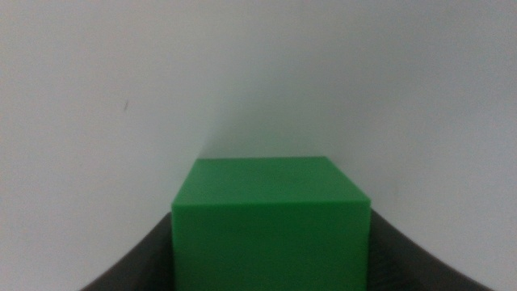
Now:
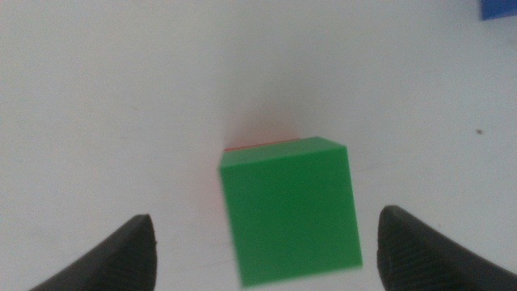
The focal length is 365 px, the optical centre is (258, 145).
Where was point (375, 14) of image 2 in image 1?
out of view
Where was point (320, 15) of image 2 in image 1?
out of view
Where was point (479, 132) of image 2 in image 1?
out of view
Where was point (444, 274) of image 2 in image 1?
on the gripper
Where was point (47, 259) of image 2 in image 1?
out of view
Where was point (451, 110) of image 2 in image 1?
out of view
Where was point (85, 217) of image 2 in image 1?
out of view
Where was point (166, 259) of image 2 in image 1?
out of view
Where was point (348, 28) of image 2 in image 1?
out of view
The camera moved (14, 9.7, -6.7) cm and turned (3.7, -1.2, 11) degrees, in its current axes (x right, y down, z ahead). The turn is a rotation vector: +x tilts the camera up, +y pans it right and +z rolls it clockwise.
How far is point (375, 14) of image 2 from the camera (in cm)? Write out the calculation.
Match in image 1: out of view, so can't triangulate
Depth by eye ≈ 22.6 cm
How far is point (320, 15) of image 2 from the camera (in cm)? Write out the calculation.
Match in image 1: out of view, so can't triangulate
Depth by eye ≈ 22.4 cm
